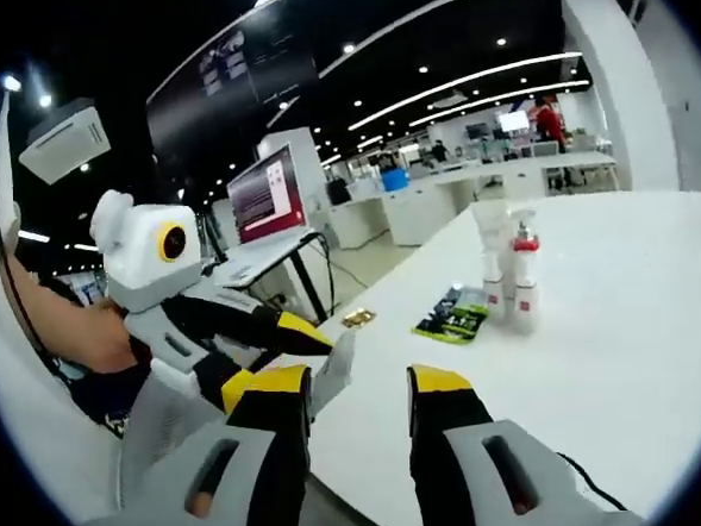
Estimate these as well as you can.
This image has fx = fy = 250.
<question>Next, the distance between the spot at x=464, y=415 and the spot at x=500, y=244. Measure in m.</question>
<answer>0.309 m</answer>
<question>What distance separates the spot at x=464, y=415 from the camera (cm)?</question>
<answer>6.1 cm</answer>
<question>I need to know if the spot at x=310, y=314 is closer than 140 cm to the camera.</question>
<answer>No</answer>
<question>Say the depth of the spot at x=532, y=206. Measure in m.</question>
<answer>0.762 m</answer>
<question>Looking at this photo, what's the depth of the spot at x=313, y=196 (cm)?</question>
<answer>430.4 cm</answer>
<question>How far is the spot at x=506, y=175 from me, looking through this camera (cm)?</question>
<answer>185.1 cm</answer>
